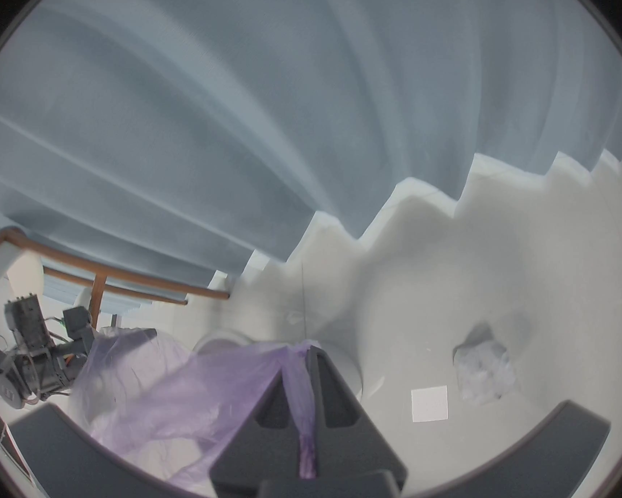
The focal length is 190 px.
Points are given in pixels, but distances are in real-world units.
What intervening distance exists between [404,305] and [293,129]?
1.024ft

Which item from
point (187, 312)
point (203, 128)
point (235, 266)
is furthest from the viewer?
point (187, 312)

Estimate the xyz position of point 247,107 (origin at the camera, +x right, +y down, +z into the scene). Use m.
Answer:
(-0.048, -0.109, 0.120)

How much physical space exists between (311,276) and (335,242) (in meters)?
0.096

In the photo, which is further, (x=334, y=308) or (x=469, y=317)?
(x=334, y=308)

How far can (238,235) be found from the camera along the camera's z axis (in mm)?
334

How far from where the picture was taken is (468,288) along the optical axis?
0.817ft

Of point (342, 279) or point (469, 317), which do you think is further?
point (342, 279)

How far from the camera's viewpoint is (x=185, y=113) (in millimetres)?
176

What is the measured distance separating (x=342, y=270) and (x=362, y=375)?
0.213 metres

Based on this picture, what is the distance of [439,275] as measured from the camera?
0.931 feet

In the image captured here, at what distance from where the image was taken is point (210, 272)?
2.041 ft

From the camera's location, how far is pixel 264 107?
5.00 inches

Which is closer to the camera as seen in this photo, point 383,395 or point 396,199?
point 383,395

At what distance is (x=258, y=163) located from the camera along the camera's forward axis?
0.292 metres

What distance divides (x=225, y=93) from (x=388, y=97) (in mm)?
189

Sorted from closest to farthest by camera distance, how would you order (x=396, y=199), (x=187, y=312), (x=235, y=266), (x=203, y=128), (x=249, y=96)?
(x=249, y=96) < (x=203, y=128) < (x=396, y=199) < (x=235, y=266) < (x=187, y=312)

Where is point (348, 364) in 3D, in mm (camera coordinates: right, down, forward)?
(70, 212, 306)

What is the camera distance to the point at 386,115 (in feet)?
0.678

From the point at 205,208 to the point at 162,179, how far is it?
80 millimetres

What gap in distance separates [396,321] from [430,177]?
264 millimetres

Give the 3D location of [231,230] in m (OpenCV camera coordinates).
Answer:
(-0.142, -0.034, 0.318)

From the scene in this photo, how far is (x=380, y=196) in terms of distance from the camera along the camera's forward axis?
0.326 meters
